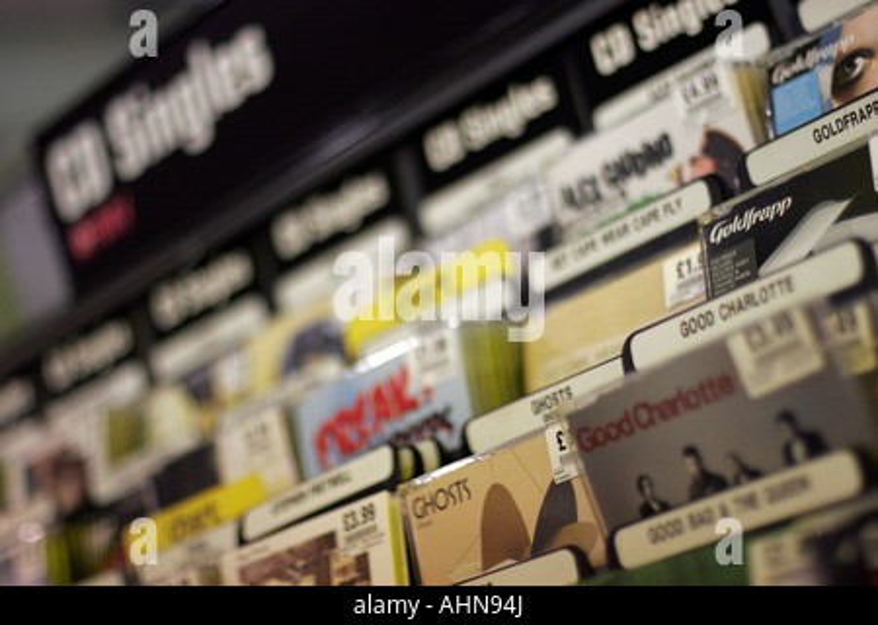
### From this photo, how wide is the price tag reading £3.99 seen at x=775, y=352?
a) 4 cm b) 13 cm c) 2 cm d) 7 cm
a

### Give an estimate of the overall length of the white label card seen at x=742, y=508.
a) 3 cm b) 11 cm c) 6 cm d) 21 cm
b

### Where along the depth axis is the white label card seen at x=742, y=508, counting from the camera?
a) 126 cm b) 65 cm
b

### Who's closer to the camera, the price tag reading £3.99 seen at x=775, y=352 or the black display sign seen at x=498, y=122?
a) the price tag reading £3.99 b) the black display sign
a

